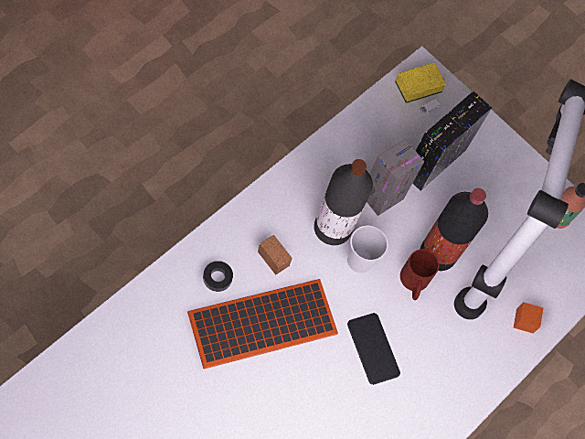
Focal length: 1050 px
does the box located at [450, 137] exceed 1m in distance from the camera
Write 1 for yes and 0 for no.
1

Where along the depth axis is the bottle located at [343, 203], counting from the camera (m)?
2.2m.

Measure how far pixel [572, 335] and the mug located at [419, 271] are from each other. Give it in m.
0.9m.

